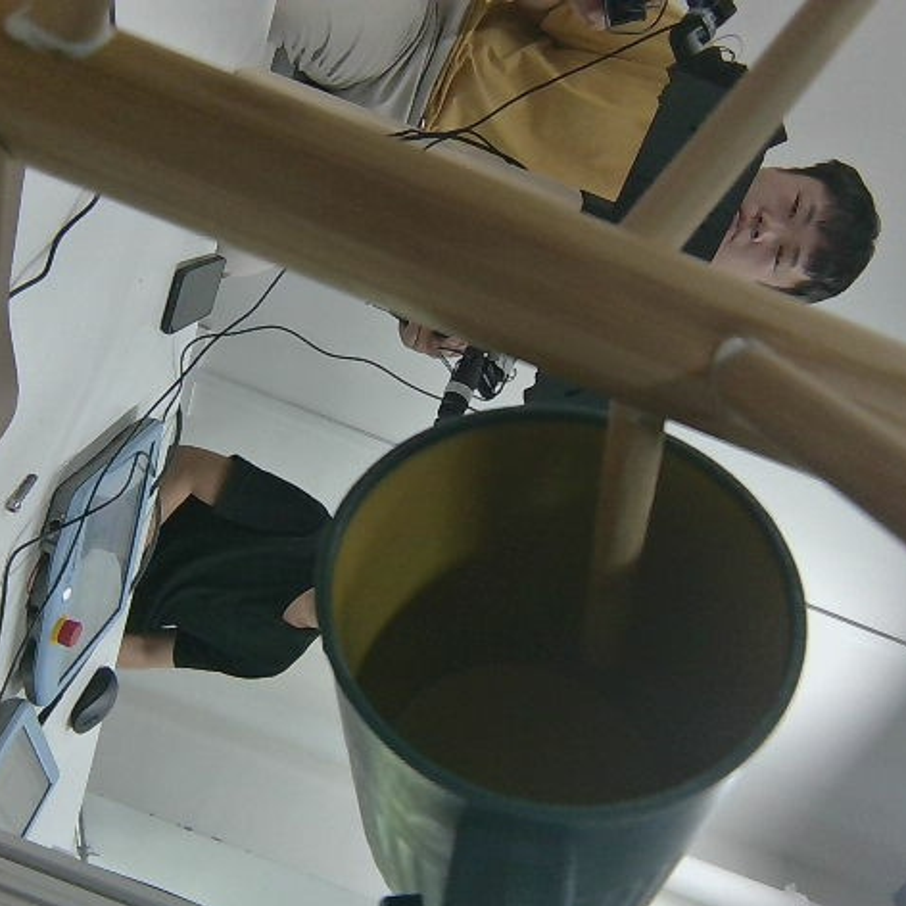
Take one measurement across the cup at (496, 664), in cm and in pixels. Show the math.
True size ~ 6.7 cm
Edges: (331, 664), (801, 664)
Apparent size = 801 - 331 = 470 px
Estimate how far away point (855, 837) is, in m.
2.96
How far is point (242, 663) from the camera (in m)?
1.85
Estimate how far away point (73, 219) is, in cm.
70.2
